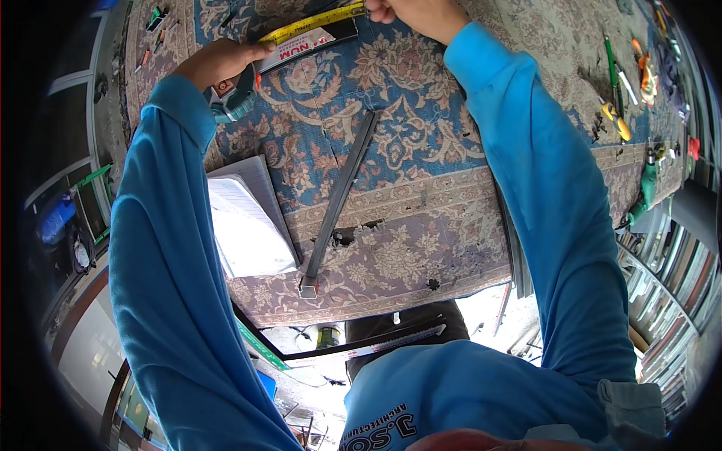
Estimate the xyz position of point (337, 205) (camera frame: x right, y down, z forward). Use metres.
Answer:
(-0.064, -0.023, 0.324)

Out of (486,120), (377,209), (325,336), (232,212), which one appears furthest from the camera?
(325,336)

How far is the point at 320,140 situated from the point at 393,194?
0.128m

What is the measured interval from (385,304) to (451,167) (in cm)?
27.4

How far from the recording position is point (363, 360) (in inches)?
19.92

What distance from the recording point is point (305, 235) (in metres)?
0.348

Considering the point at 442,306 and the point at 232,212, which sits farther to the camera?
the point at 442,306

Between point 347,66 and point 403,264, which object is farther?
point 403,264

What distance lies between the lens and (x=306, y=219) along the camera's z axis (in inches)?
13.28

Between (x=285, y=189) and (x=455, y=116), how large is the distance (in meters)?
0.261

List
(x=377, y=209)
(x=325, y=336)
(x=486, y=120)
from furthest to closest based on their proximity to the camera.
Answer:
(x=325, y=336) > (x=377, y=209) > (x=486, y=120)

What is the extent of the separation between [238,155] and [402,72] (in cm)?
25.7

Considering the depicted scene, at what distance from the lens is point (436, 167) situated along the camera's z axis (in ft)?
1.037

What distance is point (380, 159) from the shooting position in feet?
1.009

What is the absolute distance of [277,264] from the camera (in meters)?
0.351

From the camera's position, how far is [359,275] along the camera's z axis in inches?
15.23

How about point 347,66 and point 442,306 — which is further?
point 442,306

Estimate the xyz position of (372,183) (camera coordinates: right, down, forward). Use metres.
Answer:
(-0.014, -0.053, 0.321)

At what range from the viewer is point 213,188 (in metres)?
0.269

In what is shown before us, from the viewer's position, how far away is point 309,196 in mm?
322

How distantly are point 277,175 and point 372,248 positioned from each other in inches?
7.25

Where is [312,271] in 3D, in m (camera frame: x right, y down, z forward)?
(-0.114, 0.082, 0.362)

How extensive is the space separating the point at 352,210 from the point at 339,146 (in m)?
0.095
